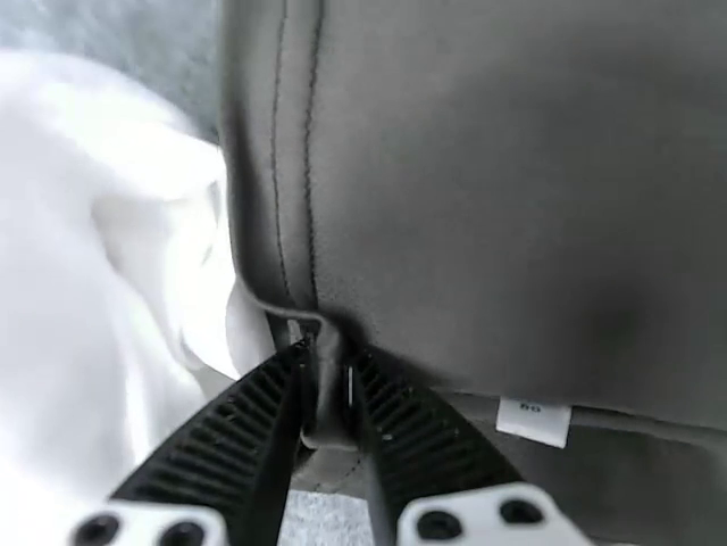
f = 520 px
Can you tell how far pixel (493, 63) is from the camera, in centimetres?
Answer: 11 centimetres
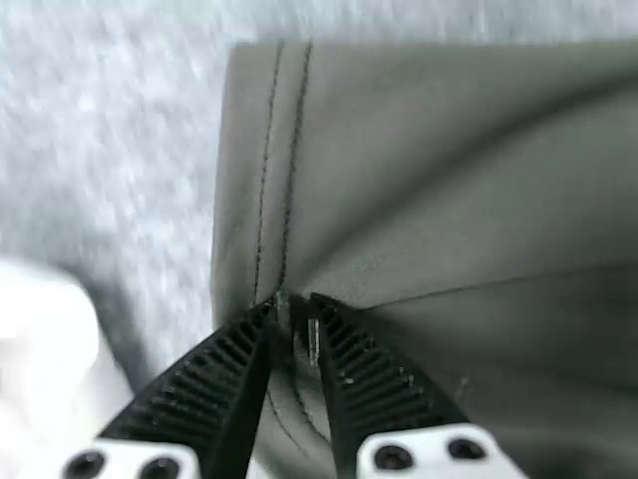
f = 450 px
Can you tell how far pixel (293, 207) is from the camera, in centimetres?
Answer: 12 centimetres
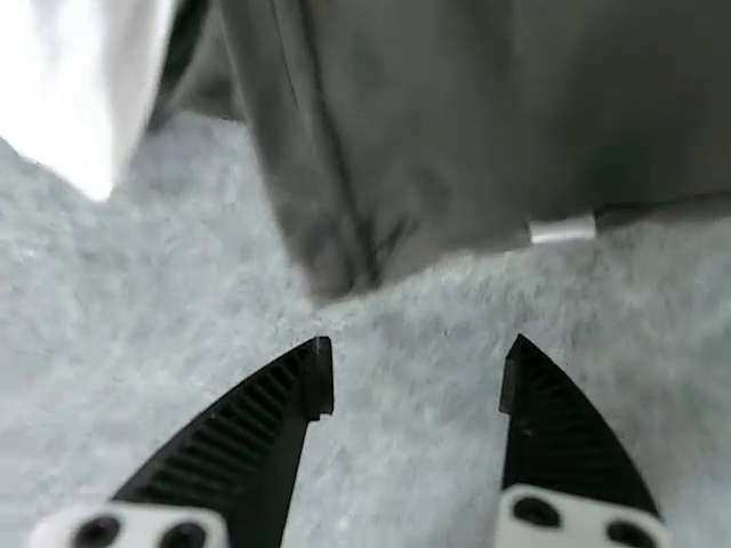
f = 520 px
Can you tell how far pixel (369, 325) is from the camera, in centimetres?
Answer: 17 centimetres
